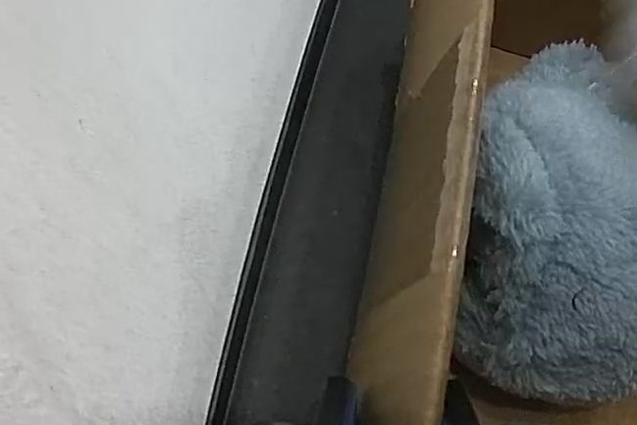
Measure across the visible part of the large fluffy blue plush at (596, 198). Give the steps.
True size ≈ 8.6 cm
Edges: (571, 402), (610, 86)
Apparent size = √((610 - 571)² + (402 - 86)²) = 318 px
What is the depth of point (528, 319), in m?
0.166
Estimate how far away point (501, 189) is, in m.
0.162
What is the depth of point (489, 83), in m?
0.251
